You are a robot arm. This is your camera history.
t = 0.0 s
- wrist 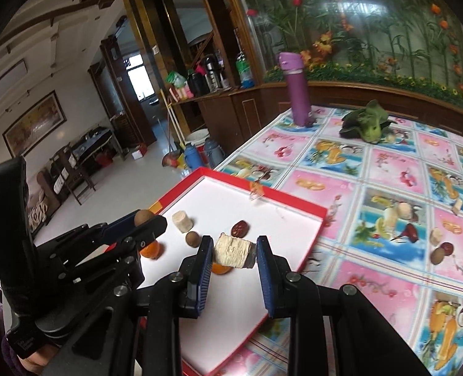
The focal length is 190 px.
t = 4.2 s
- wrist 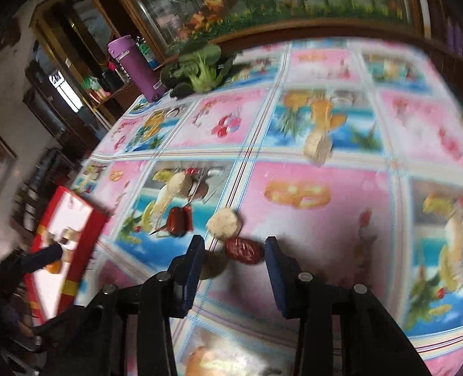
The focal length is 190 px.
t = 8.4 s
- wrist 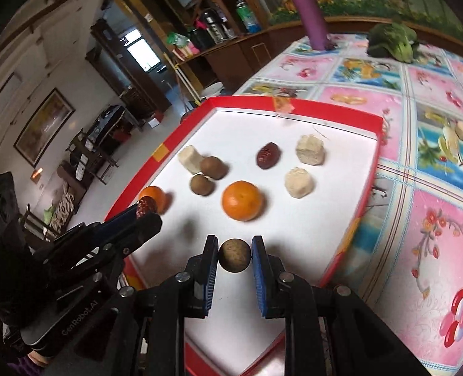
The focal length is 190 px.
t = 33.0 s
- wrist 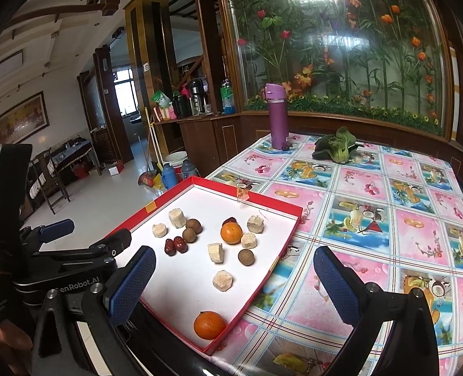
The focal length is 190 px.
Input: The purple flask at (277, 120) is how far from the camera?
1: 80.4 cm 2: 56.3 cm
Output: 2: 56.3 cm
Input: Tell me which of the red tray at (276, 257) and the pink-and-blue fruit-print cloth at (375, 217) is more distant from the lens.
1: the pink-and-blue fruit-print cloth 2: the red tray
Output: 1: the pink-and-blue fruit-print cloth
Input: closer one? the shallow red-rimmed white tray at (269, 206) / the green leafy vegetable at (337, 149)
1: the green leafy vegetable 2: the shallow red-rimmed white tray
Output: 2: the shallow red-rimmed white tray
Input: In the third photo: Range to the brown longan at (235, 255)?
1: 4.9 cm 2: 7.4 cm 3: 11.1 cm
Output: 3: 11.1 cm
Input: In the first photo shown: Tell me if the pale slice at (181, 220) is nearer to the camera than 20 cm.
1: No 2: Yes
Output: 1: No
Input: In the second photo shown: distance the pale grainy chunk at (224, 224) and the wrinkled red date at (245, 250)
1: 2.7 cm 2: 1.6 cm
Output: 1: 2.7 cm
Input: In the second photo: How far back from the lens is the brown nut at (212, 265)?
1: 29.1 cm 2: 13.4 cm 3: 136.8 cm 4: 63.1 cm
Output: 2: 13.4 cm
